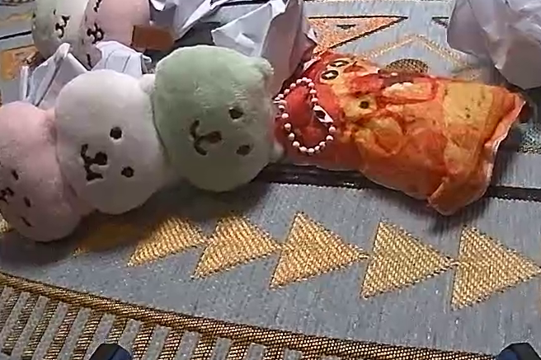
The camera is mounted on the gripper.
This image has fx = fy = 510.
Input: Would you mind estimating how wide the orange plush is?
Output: 4 cm.
